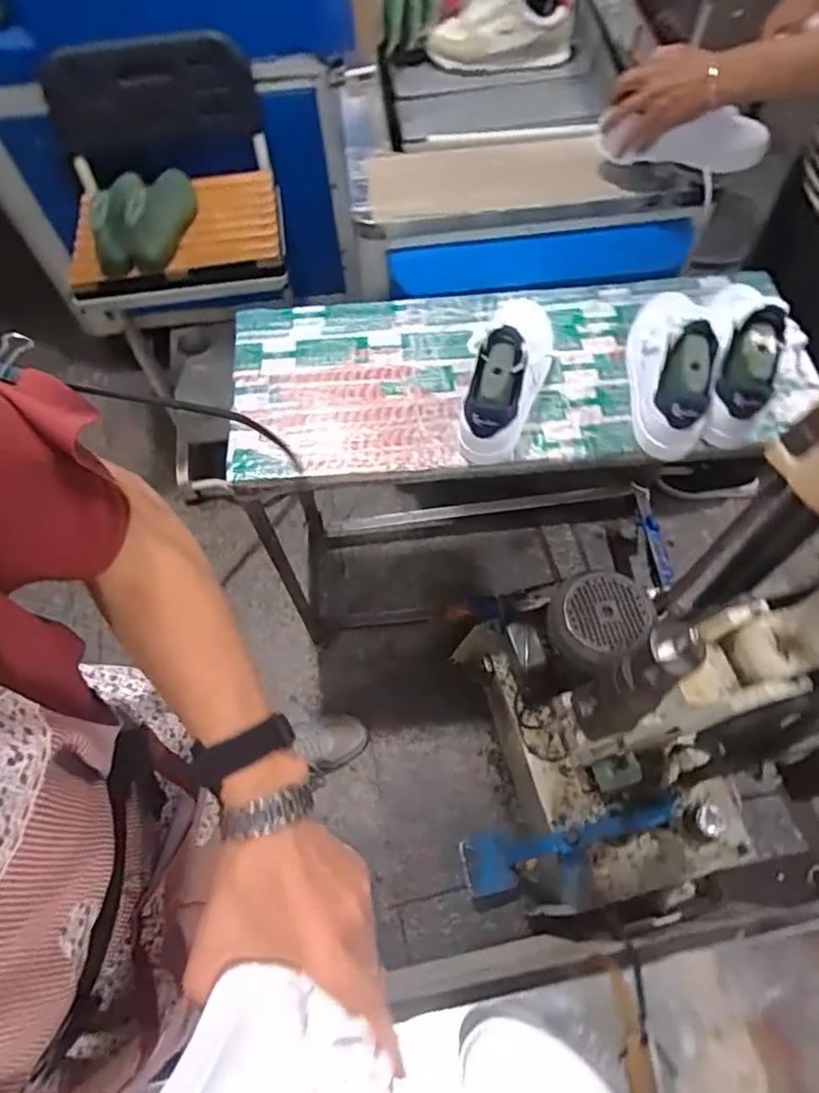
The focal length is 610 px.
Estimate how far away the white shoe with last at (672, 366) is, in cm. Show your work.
Edges: (679, 292), (657, 460)
True span ≈ 23.0 cm
Span in pixels = √((679 - 657)² + (460 - 292)²) = 169 px
Depth = focal length × true span / span in pixels = 610 × 23.0 / 169 = 83.0 cm
